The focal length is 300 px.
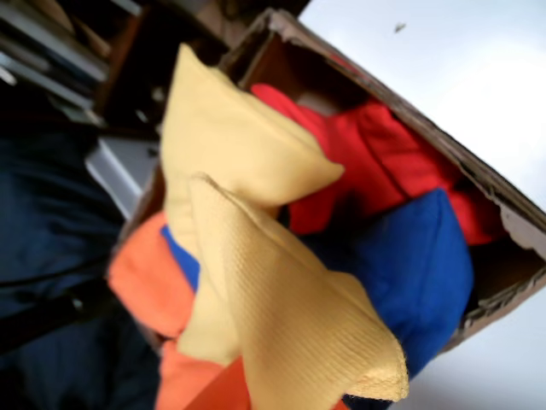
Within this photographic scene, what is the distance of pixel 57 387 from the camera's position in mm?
430

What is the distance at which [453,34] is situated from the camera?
0.177 meters

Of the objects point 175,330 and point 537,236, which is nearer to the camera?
point 537,236

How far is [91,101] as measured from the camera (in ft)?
1.806

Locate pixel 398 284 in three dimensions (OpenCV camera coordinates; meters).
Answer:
(0.051, 0.030, 0.118)

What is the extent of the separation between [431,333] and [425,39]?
0.170 m

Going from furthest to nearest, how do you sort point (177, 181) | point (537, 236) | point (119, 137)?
point (119, 137) > point (177, 181) > point (537, 236)

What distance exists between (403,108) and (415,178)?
0.034m

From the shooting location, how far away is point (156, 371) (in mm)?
421

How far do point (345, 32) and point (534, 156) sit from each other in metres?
0.140

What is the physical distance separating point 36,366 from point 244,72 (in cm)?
54.7

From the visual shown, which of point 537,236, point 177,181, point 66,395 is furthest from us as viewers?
point 66,395

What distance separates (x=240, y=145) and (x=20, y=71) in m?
0.556

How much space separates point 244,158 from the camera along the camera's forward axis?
5.12 inches

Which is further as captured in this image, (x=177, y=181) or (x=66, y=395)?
(x=66, y=395)

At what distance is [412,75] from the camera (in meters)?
0.190

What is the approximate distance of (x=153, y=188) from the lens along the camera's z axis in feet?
0.634

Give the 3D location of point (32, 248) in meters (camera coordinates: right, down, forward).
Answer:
(-0.398, 0.065, 0.492)

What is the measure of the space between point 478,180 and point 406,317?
0.191 ft

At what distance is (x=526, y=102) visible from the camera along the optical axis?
0.170 meters

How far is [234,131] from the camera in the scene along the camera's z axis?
132 millimetres

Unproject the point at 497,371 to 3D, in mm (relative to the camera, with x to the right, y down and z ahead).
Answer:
(161, 116, 208)

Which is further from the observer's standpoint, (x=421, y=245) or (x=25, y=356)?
(x=25, y=356)
